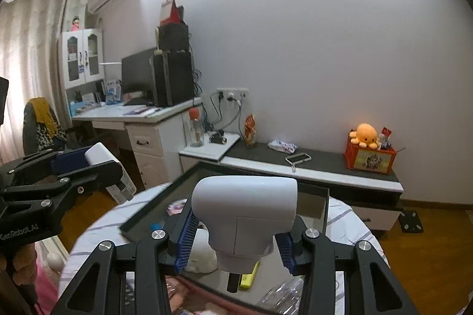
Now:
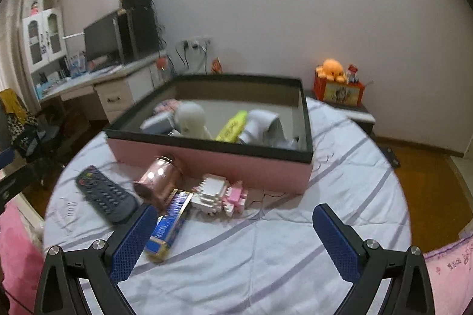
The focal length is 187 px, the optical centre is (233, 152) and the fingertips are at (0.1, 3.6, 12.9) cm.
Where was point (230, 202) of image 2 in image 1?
out of view
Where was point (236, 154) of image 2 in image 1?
[237, 303]
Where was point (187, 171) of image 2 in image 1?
[193, 292]
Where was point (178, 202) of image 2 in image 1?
out of view
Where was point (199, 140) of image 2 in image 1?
[205, 284]
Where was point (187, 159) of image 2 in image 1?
[192, 288]
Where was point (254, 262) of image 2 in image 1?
out of view
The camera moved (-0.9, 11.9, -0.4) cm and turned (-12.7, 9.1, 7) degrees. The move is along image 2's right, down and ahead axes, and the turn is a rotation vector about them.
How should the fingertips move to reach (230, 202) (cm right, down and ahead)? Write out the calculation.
Same point in image 1: out of view, so can't triangulate
Depth by eye ≈ 17.2 cm
Right of the camera = (x - centre x) · depth / focal length = (230 - 233) · 17.2 / 187 = -0.3 cm
Down from the camera = (y - centre y) · depth / focal length = (202 - 152) · 17.2 / 187 = 4.6 cm
From the fingertips = (right, down, depth) - fingertips = (-0.3, 4.6, 17.2) - (0.1, 3.6, 12.9) = (-0.4, 1.0, 4.3) cm
Between the fingers? no
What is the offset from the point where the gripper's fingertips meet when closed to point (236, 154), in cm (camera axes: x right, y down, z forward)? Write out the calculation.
Same point in image 1: (237, 303)
Lens distortion: too large to triangulate
Depth by eye ≈ 18.0 cm
Right of the camera = (x - centre x) · depth / focal length = (236 - 233) · 18.0 / 187 = 0.3 cm
Down from the camera = (y - centre y) · depth / focal length = (154 - 152) · 18.0 / 187 = 0.2 cm
From the fingertips = (right, down, depth) - fingertips = (0.3, 0.2, 18.0) - (0.1, 3.6, 12.9) = (0.2, -3.4, 5.1) cm
Between the fingers? no
